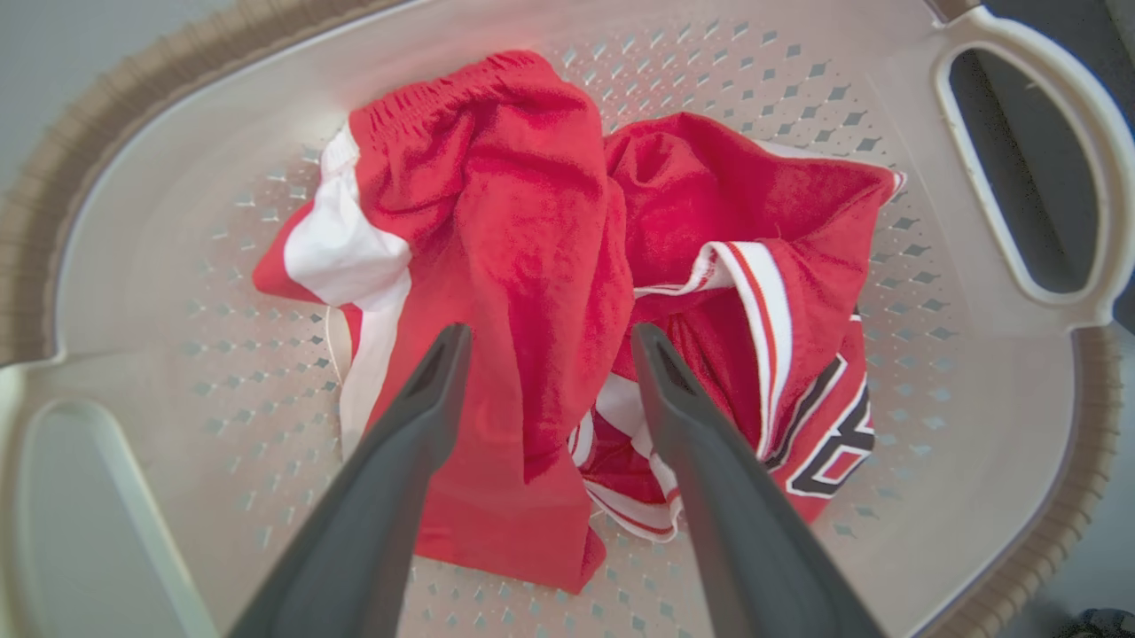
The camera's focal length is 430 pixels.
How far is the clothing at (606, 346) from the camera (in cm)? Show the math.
Real span ≈ 22.0 cm
Edge pixels: (277, 239), (869, 432)
Span in the image = √((869 − 277)² + (432 − 239)²) = 623 px
Distance = focal length × real span ÷ span in the image = 430 × 22.0 ÷ 623 = 15.2 cm
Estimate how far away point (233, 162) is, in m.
0.12
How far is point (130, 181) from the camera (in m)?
0.10
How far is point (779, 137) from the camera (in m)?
0.21
